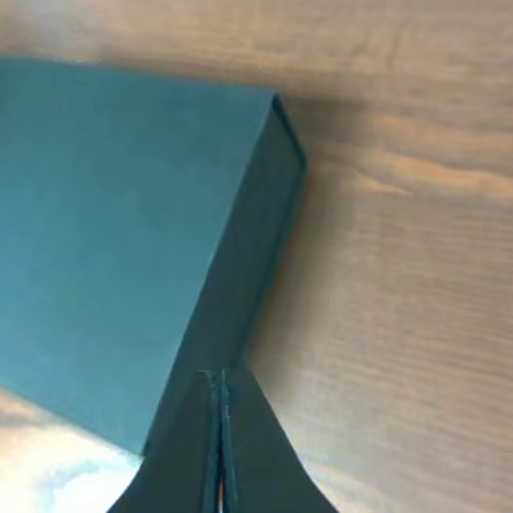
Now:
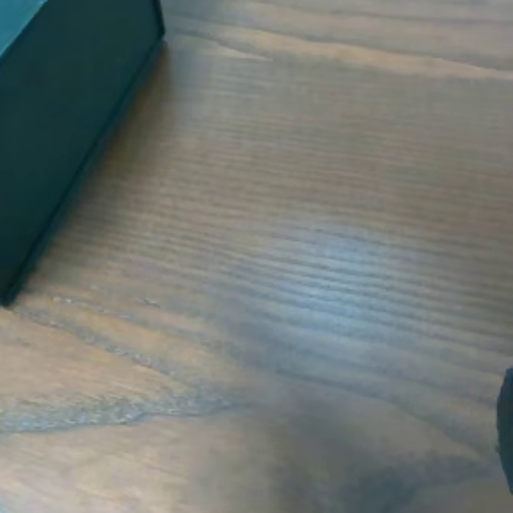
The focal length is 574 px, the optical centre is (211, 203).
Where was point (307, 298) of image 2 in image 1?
[451, 468]
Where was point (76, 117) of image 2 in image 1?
[243, 298]
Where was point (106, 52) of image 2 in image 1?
[261, 233]
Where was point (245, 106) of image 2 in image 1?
[389, 253]
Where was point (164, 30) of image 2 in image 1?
[306, 156]
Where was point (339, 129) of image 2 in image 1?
[480, 283]
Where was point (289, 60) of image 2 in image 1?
[430, 195]
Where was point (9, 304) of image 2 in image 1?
hidden
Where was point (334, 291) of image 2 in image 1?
[474, 464]
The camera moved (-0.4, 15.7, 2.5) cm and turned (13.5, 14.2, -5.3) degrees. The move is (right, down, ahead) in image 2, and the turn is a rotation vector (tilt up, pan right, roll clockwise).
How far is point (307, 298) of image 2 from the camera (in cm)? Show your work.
In image 1: (451, 468)
Lens distortion: small
Corrected for the turn = (451, 468) rotated by (-13.5, -14.2, 5.3) degrees = (286, 646)
Parallax in y = 646 - 298 = 348 px
Pixels from centre = 646 - 203 = 443 px
Depth = (focal length × move down - pixels from centre × move ahead) / parallax = (574 × 15.7 - 443 × 2.5) / 348 = (9011.8 - 1107.5) / 348 = 7904.3 / 348 = 22.7 cm
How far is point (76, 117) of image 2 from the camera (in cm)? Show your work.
In image 1: (243, 298)
Lens distortion: small
Corrected for the turn = (243, 298) rotated by (-13.5, -14.2, 5.3) degrees = (79, 445)
Parallax in y = 445 - 117 = 328 px
Pixels from centre = 445 - 203 = 242 px
Depth = (focal length × move down - pixels from centre × move ahead) / parallax = (574 × 15.7 - 242 × 2.5) / 328 = (9011.8 - 605) / 328 = 8406.8 / 328 = 25.6 cm
